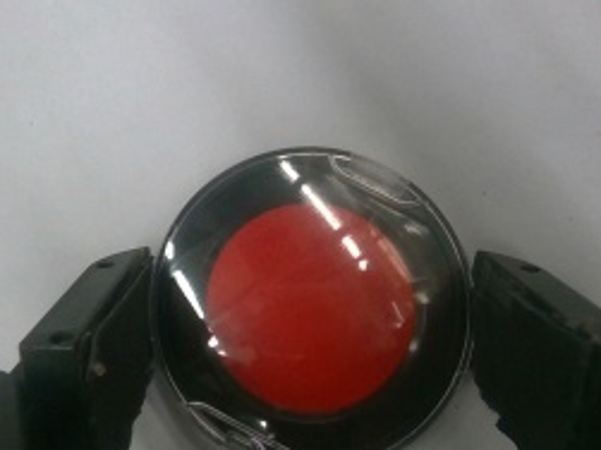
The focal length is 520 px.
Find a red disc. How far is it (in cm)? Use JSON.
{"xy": [310, 298], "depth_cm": 8.6}
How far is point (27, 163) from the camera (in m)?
0.113
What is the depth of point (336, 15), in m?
0.118
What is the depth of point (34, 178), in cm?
11.2
